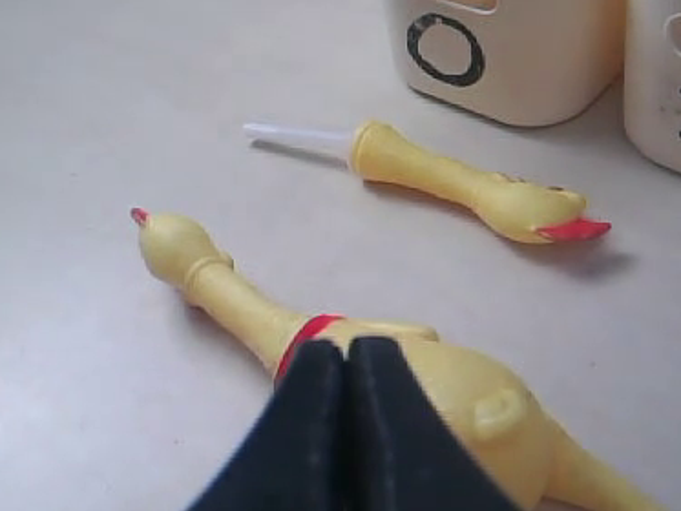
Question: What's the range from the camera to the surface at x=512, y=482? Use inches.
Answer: About 15.2 in

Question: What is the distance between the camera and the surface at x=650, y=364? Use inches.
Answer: About 18.4 in

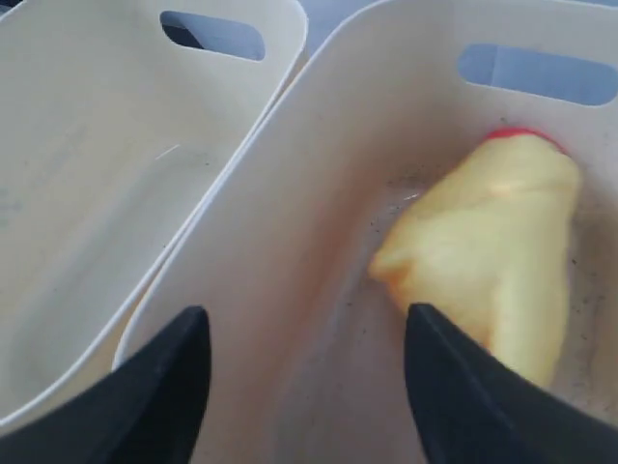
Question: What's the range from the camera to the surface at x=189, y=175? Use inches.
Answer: About 14.7 in

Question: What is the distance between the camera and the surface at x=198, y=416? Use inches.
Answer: About 4.1 in

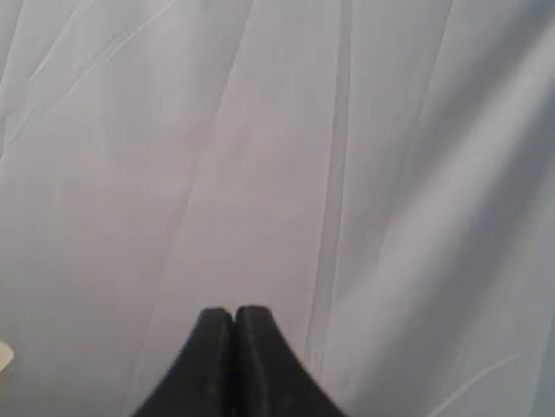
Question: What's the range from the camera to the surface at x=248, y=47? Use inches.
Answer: About 31.8 in

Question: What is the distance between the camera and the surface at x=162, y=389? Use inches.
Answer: About 3.4 in

